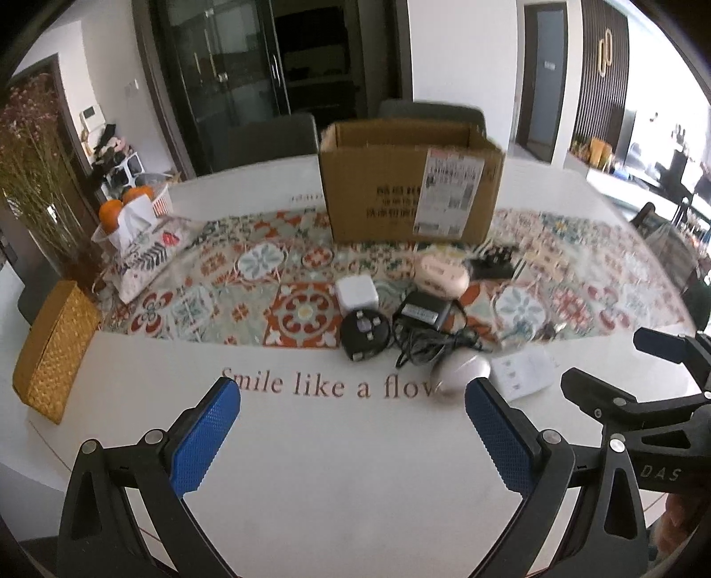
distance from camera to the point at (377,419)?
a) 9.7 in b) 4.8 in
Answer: a)
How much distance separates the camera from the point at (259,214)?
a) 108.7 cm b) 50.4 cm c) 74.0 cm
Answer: b)
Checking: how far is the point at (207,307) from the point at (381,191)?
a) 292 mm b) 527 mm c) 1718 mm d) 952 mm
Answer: a)
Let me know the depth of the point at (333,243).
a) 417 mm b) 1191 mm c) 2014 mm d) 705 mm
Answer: a)
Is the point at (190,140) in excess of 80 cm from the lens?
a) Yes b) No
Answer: a)
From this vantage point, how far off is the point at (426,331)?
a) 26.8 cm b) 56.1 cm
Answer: a)
